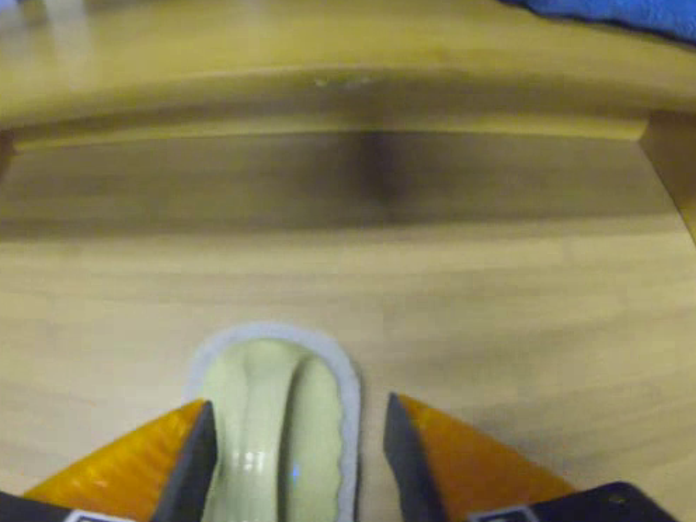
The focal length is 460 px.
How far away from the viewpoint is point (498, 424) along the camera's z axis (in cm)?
20.0

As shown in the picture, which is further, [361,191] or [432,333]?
[361,191]

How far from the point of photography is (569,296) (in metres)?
0.246

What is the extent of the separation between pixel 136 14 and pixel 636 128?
1.244 ft

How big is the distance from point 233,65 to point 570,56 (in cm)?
14.8

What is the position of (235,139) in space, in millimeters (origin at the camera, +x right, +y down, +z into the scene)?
(-80, -100, 313)

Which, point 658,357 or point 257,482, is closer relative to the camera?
point 257,482

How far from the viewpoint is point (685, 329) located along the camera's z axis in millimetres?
227

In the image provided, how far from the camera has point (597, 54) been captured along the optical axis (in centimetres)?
17.7

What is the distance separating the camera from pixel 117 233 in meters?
0.260

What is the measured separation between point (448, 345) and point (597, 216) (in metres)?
0.157

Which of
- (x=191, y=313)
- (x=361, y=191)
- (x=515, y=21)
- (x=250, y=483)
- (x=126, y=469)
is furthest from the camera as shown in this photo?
(x=361, y=191)

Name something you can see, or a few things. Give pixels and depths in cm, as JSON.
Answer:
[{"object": "countertop", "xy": [293, 63], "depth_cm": 15.4}, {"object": "open drawer", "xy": [462, 316], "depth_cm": 23.9}, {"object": "pale green dish", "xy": [277, 456], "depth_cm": 14.5}]

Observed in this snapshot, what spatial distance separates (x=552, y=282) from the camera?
0.828 ft

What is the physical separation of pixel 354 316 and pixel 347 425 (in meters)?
0.075

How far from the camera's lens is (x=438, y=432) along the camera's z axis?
0.123m

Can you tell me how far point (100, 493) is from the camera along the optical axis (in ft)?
0.276

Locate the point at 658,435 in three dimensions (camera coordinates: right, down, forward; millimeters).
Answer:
(169, 109, 187)
